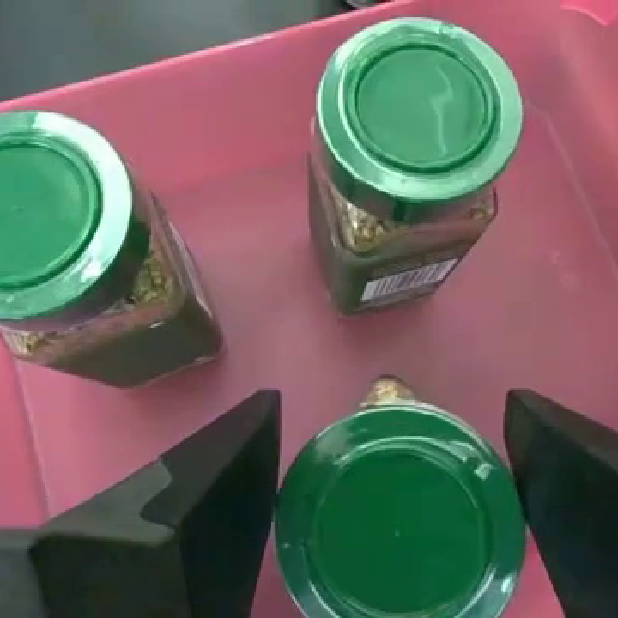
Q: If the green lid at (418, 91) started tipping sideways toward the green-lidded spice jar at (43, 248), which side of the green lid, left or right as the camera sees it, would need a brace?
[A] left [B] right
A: [A]
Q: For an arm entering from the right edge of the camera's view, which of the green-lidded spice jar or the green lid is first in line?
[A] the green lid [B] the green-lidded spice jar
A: [A]
